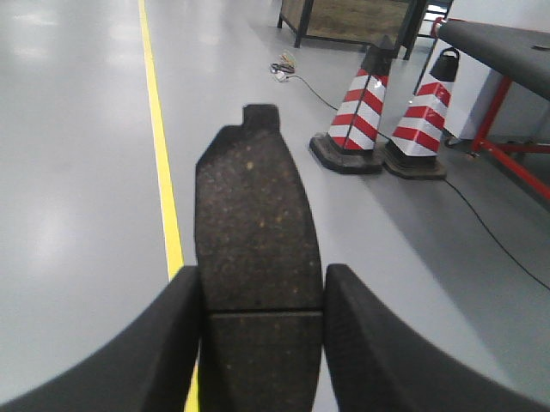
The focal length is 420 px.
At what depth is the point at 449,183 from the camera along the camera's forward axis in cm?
237.1

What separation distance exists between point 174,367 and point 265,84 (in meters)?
3.145

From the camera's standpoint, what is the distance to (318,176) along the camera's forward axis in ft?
7.148

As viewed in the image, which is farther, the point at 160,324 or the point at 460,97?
the point at 460,97

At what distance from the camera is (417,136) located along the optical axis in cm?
230.5

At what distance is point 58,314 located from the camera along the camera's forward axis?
124.4 cm

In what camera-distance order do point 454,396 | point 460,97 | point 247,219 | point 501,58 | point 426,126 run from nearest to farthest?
1. point 454,396
2. point 247,219
3. point 501,58
4. point 426,126
5. point 460,97

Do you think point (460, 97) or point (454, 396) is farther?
point (460, 97)

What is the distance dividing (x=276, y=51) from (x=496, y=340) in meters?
3.042

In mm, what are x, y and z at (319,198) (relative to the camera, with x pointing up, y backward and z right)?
(-55, -2011, 261)

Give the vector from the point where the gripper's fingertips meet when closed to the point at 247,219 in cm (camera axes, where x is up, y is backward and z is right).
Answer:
(2.0, -1.5, -0.6)

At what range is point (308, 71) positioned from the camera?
3528 mm

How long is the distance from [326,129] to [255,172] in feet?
8.495

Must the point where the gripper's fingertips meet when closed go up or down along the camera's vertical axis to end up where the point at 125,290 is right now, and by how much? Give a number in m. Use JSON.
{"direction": "down", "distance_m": 0.299}

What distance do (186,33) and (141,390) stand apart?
402.3 cm

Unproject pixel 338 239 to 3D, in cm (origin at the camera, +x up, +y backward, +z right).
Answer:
(-21.9, -178.6, 31.1)

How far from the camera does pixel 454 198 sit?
7.388 feet

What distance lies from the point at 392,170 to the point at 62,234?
65.68 inches

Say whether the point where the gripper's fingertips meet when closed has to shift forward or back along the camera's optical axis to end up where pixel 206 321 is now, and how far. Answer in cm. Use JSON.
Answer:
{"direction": "forward", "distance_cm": 4.4}

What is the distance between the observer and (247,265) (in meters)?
0.129

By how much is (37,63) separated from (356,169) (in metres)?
2.071

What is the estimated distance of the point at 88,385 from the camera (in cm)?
6.5

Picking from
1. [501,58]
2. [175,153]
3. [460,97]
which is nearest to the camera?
[501,58]

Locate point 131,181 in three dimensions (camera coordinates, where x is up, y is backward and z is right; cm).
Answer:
(2.4, -183.5, -57.5)

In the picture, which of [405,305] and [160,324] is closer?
[160,324]

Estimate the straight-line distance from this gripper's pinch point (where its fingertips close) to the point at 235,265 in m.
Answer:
0.013

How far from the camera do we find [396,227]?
194.0cm
